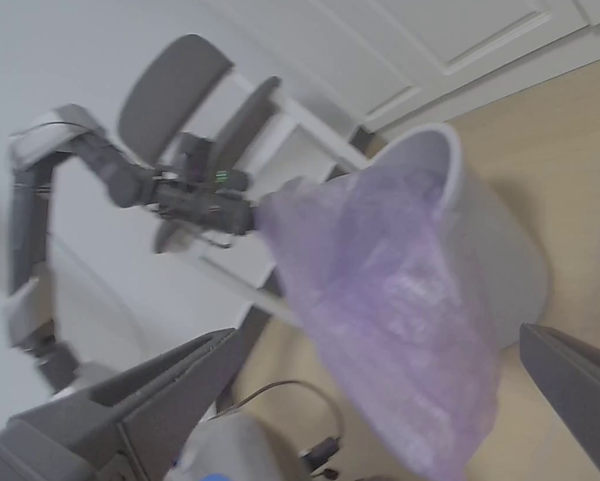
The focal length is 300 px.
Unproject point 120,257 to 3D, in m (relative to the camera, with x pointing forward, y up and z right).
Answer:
(1.013, -0.076, -0.622)

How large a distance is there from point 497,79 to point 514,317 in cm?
55.5

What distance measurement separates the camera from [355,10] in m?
0.571

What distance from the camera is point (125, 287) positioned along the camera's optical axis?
1.032 metres

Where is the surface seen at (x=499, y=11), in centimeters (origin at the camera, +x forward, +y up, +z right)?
(37.0, 41.9, 35.5)

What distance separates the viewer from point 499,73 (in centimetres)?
50.0

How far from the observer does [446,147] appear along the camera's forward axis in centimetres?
29.0

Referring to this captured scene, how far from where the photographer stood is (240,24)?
2.805 ft

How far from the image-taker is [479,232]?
237 millimetres

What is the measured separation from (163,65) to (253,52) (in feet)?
1.046

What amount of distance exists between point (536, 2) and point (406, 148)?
0.391 metres

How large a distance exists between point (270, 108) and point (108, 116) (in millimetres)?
774

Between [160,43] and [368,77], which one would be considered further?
[160,43]

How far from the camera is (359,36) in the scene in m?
0.645

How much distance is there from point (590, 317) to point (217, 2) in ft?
3.938

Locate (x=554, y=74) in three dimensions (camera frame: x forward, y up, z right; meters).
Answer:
(0.410, 0.330, 0.516)

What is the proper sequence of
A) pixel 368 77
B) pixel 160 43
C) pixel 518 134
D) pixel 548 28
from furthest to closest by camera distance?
1. pixel 160 43
2. pixel 368 77
3. pixel 518 134
4. pixel 548 28

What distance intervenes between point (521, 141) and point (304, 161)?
844 millimetres

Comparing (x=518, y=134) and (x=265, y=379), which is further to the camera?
(x=265, y=379)

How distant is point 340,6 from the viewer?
1.920 feet

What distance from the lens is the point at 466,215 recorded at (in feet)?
0.742

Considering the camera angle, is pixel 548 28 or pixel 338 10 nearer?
pixel 548 28

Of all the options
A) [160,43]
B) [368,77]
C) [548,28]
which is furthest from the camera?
[160,43]
